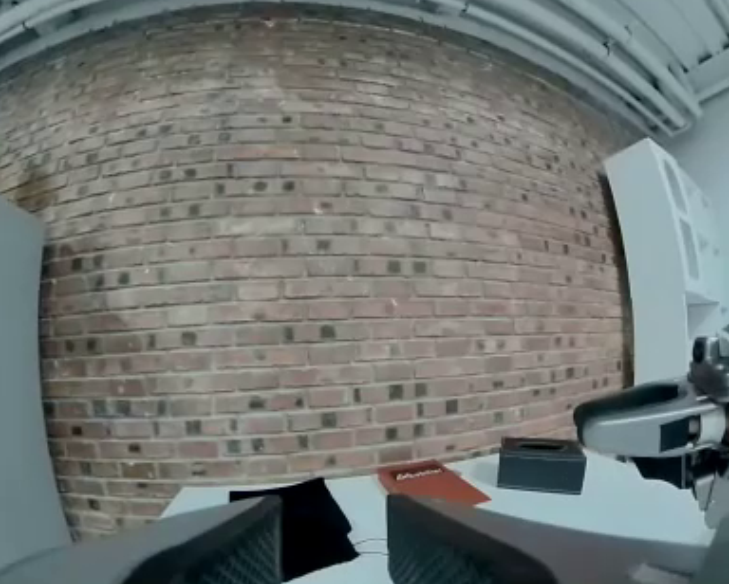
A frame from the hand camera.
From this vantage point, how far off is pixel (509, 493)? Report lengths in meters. 0.530 m
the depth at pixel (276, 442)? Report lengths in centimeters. 64.5 cm
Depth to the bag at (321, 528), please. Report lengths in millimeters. 419 mm
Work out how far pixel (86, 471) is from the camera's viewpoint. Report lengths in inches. 18.7 in
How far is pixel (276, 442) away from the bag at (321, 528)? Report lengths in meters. 0.280 m
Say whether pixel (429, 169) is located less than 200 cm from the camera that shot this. yep
